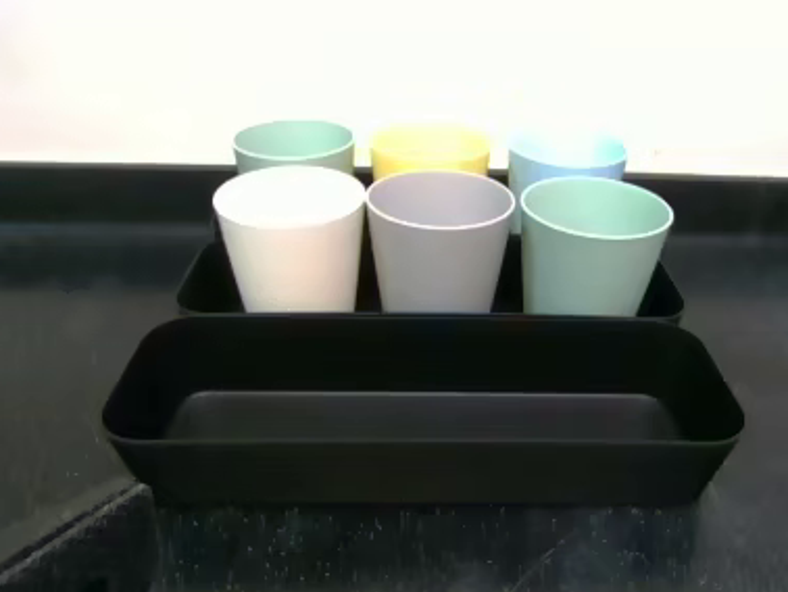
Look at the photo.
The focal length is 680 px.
Q1. Check whether the width of the black tray near 413,459 is under 0.2 m.
A1. yes

Q2. Compute the depth of the black tray near 413,459 in camera coordinates. Roughly is fine.
A2. ~0.28 m

Q3. How much length does the black tray near 413,459 have? Roughly is fine.
A3. ~0.28 m

